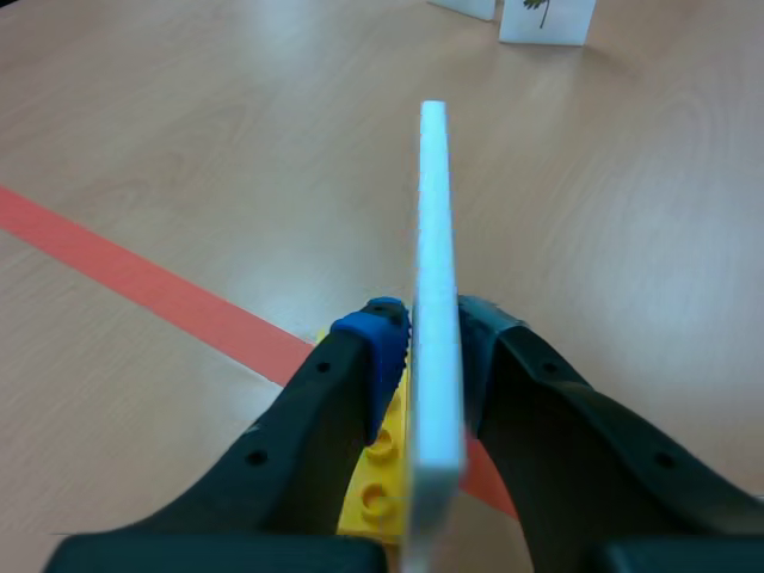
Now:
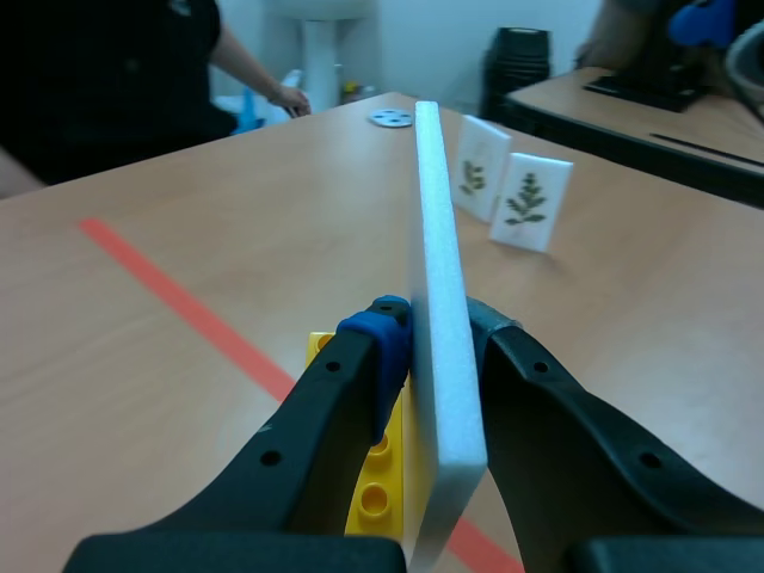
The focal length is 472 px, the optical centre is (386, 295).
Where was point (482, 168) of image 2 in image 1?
out of view
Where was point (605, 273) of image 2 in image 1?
[682, 57]
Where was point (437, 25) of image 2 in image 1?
out of view
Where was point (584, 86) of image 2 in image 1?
out of view
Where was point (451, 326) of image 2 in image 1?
moved
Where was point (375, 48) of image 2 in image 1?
out of view
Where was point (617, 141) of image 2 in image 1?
out of view
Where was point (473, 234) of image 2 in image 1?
[473, 40]
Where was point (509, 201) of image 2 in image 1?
out of view
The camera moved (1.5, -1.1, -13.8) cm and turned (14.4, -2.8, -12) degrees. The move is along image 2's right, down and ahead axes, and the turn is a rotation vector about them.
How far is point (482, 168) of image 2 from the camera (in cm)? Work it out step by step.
Same point in image 1: out of view, so can't triangulate
Depth: about 49.2 cm
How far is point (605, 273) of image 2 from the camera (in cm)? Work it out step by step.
Same point in image 1: (682, 57)
Lens distortion: small
Corrected for the turn = (682, 57) rotated by (-14.4, 2.8, 12) degrees = (722, 250)
Disparity in x = 722 - 605 = 117 px
Pixels from centre = 722 - 386 = 336 px
Depth = (focal length * move right - pixels from centre * move ahead) / disparity = (472 * 1.5 - 336 * (-13.8)) / 117 = (708 - (-4636.8)) / 117 = 5344.8 / 117 = 45.7 cm
